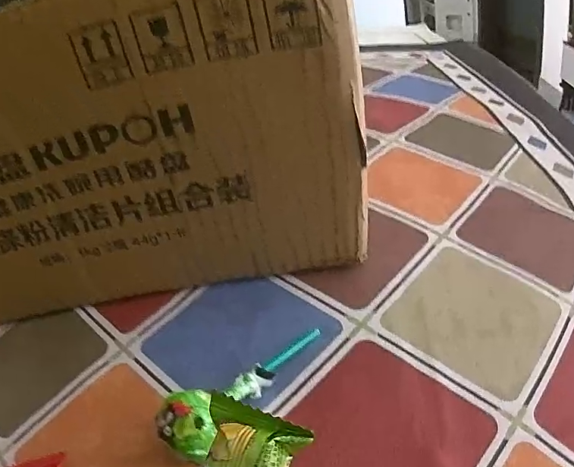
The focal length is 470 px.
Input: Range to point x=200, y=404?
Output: 14.3 centimeters.
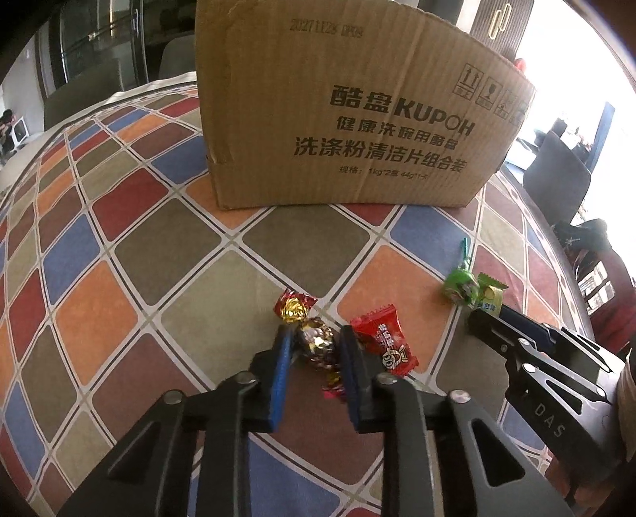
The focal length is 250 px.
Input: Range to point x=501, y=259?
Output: 18.6 centimeters.
